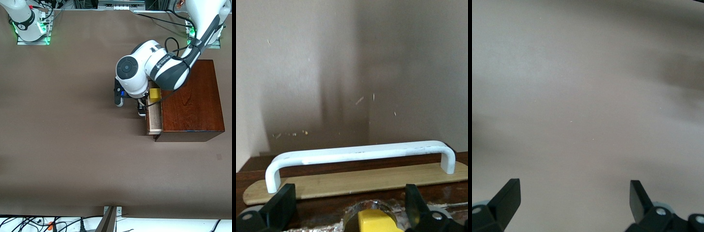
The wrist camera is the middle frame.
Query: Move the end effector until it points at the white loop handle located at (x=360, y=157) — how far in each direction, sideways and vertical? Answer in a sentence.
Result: To aim the arm at the white loop handle located at (x=360, y=157), jog it 9 millimetres right and 30 millimetres up.
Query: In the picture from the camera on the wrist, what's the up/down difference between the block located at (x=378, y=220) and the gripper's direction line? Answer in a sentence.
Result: Measured in the wrist cam image, the block located at (x=378, y=220)'s vertical distance from the end effector's aim line is 22 millimetres down.
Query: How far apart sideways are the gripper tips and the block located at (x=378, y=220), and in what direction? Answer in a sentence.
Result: Laterally, the block located at (x=378, y=220) lies away from the gripper tips by 24 millimetres right.
